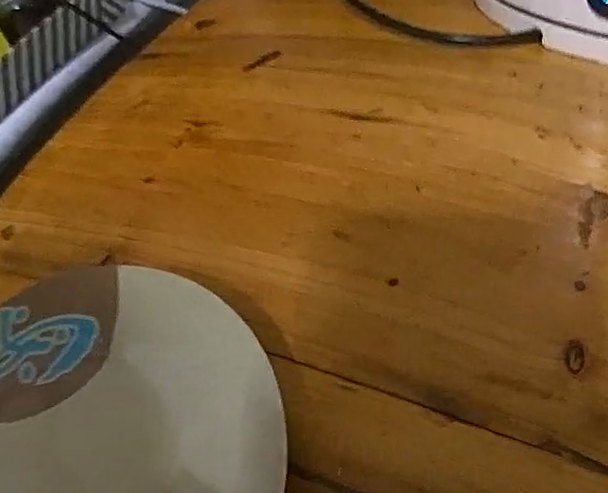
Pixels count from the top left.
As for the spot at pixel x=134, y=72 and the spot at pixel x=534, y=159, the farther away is the spot at pixel x=134, y=72.
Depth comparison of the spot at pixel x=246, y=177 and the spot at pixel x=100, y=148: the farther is the spot at pixel x=100, y=148.
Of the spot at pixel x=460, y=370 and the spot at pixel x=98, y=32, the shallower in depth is the spot at pixel x=460, y=370.
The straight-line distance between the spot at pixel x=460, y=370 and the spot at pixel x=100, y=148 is 21.0 centimeters.
